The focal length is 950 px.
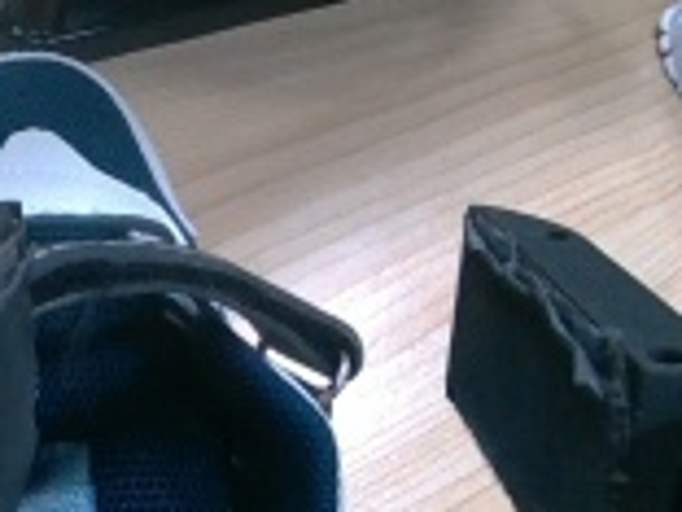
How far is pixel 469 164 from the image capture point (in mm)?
342

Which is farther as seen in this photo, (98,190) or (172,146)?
(172,146)

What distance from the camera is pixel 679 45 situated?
0.434m

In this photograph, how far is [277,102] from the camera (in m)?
0.320

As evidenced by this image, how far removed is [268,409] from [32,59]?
123 mm

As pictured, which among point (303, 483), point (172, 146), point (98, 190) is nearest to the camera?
point (303, 483)

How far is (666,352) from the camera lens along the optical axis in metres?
0.085

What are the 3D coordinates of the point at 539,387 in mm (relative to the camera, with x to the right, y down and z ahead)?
(19, 13, 96)

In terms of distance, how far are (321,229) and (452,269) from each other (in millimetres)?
44

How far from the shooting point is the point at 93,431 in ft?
0.511

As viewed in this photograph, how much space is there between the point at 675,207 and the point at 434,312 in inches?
5.18

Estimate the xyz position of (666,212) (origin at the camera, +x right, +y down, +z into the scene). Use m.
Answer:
(0.117, -0.016, 0.373)

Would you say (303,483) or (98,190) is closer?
(303,483)

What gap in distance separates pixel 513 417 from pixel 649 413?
0.86 inches

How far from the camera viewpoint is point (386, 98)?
0.346 m

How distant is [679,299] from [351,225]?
121mm

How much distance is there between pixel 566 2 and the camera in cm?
44.0

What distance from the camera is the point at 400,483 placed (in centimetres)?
24.8

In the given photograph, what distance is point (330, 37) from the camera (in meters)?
0.355

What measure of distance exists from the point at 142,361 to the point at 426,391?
0.129 meters

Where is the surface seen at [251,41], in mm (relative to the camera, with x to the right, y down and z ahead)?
(-32, -75, 334)

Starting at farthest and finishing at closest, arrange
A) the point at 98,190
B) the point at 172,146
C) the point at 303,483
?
1. the point at 172,146
2. the point at 98,190
3. the point at 303,483
